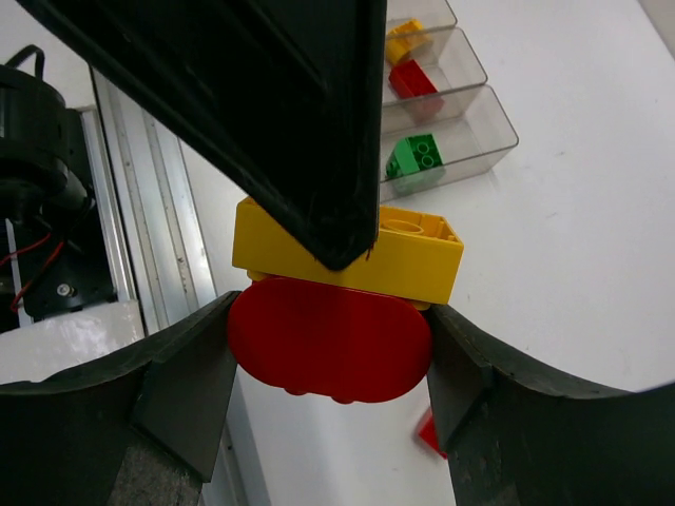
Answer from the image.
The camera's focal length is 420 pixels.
A string stretched from point [489, 245] to point [416, 16] would measure 31.1 centimeters.
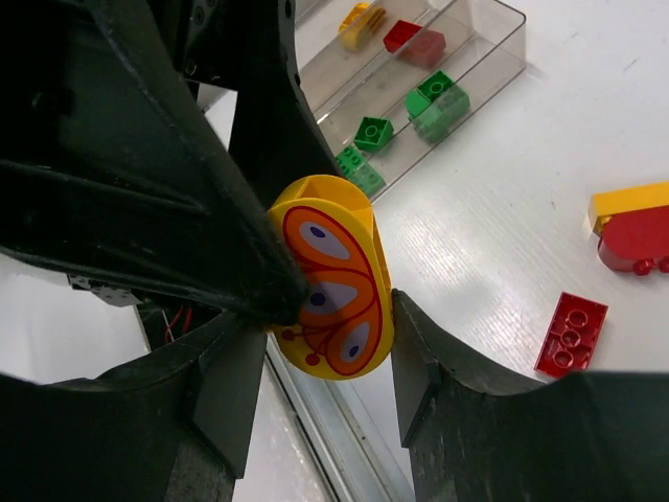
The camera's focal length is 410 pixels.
A string stretched from point [318, 395] to point [190, 195] would measure 32.3 centimeters.
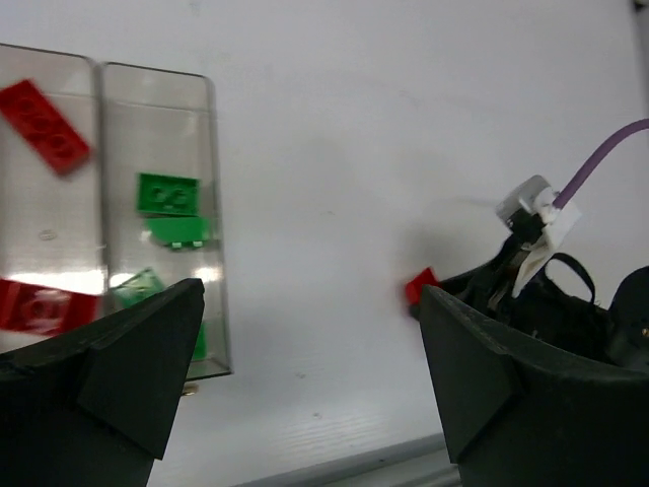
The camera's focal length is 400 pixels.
A string stretched from point [527, 111] to point [586, 256] would measure 23.3 centimeters.
